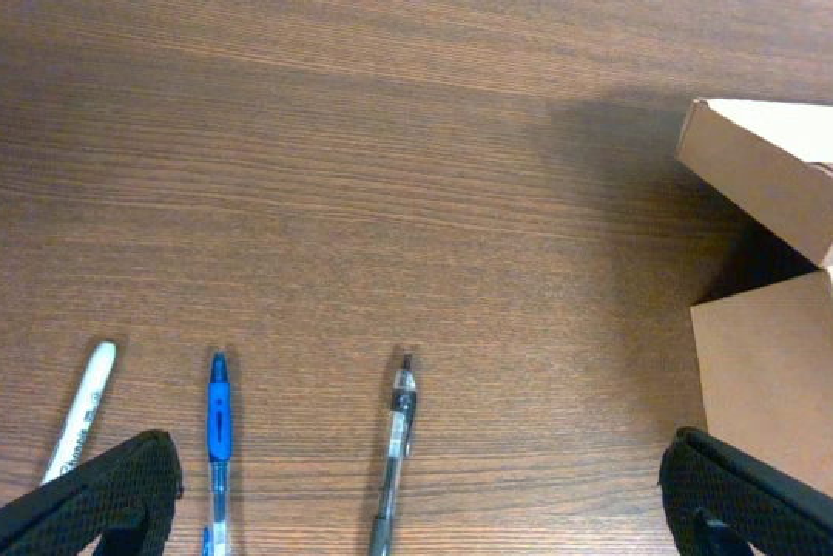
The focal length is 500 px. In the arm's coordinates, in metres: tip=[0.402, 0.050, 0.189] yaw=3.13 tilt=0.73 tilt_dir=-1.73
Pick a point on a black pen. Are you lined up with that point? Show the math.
Black pen: pixel (398, 440)
Where the gripper would land if lowered straight down: (382, 427)
Offset right in the image ~ 0.009 m
Offset up in the image ~ -0.007 m
Image right, in the arm's axes = (cos(yaw), sin(yaw)) = (cos(3.13), sin(3.13)) = (-1.000, 0.012)
Image up, in the arm's axes = (-sin(yaw), cos(yaw)) = (-0.012, -1.000)
Move = offset right * image right + offset up * image up = 0.009 * (-1.000, 0.012) + (-0.007) * (-0.012, -1.000) = (-0.009, 0.007) m
New position = tip + move = (0.402, 0.050) + (-0.009, 0.007) = (0.393, 0.057) m
Distance to move = sqrt((-0.009)**2 + 0.007**2) = 0.011 m
Lined up (within 0.02 m)? 0.011 < 0.02, so yes
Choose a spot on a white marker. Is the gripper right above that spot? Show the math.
White marker: pixel (80, 433)
Where the gripper would land if lowered straight down: (382, 427)
Offset right in the image ~ -0.154 m
Offset up in the image ~ -0.004 m
Image right, in the arm's axes = (cos(yaw), sin(yaw)) = (cos(3.13), sin(3.13)) = (-1.000, 0.012)
Image up, in the arm's axes = (-sin(yaw), cos(yaw)) = (-0.012, -1.000)
Move = offset right * image right + offset up * image up = -0.154 * (-1.000, 0.012) + (-0.004) * (-0.012, -1.000) = (0.154, 0.002) m
New position = tip + move = (0.402, 0.050) + (0.154, 0.002) = (0.556, 0.052) m
Distance to move = sqrt(0.154**2 + 0.002**2) = 0.154 m
Lined up (within 0.02 m)? 0.154 >= 0.02, so no
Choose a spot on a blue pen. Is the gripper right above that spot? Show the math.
Blue pen: pixel (219, 450)
Where the gripper would land if lowered straight down: (382, 427)
Offset right in the image ~ -0.085 m
Offset up in the image ~ -0.012 m
Image right, in the arm's axes = (cos(yaw), sin(yaw)) = (cos(3.13), sin(3.13)) = (-1.000, 0.012)
Image up, in the arm's axes = (-sin(yaw), cos(yaw)) = (-0.012, -1.000)
Move = offset right * image right + offset up * image up = -0.085 * (-1.000, 0.012) + (-0.012) * (-0.012, -1.000) = (0.085, 0.011) m
New position = tip + move = (0.402, 0.050) + (0.085, 0.011) = (0.487, 0.061) m
Distance to move = sqrt(0.085**2 + 0.011**2) = 0.086 m
Lined up (within 0.02 m)? 0.086 >= 0.02, so no
